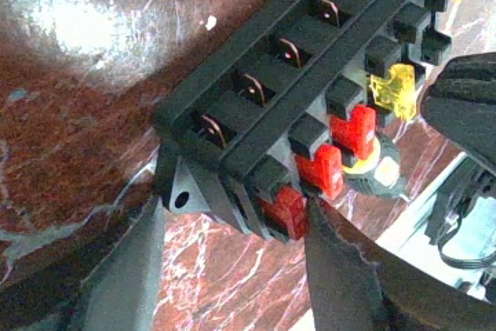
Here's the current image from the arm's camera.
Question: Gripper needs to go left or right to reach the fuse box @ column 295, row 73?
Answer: Right.

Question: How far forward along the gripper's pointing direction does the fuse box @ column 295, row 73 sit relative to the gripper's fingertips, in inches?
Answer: 0.7 inches ahead.

